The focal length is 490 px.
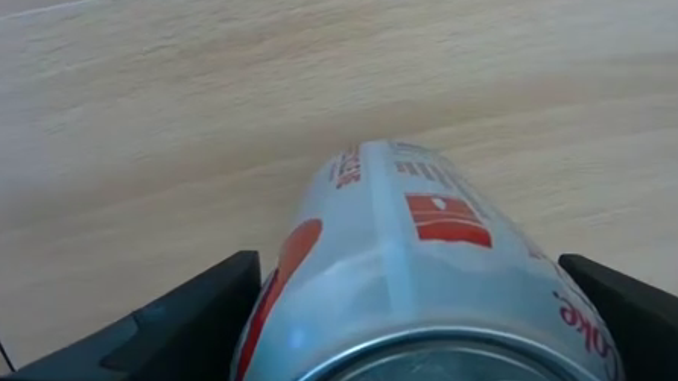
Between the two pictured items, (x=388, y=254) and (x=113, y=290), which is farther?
(x=113, y=290)

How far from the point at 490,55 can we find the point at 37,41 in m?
0.150

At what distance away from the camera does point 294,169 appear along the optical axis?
0.180 metres

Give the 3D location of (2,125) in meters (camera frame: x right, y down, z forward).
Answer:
(-0.110, -0.021, 0.166)

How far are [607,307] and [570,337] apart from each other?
0.073ft

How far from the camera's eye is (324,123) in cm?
17.5

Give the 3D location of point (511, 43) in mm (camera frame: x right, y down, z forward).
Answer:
(62, -53, 172)

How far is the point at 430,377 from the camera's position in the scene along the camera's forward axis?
6.4 cm

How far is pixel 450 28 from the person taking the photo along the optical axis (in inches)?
6.63

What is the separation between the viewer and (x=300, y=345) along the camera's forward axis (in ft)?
0.218

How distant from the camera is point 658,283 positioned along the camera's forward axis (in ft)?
0.692

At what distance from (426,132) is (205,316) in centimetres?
12.2

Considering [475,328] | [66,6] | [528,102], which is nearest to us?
[475,328]

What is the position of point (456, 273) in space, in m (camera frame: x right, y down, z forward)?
(0.017, 0.012, 0.069)

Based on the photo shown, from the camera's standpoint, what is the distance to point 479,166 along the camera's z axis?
18.5cm

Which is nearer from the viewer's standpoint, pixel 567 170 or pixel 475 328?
pixel 475 328

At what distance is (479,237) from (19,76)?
158mm

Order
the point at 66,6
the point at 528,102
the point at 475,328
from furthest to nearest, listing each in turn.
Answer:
the point at 528,102 → the point at 66,6 → the point at 475,328

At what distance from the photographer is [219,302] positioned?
81 millimetres

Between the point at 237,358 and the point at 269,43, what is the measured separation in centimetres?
11.6

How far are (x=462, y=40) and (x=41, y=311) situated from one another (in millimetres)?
183

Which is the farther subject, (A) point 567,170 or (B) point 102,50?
(A) point 567,170

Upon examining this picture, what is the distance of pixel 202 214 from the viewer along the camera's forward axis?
0.182 metres
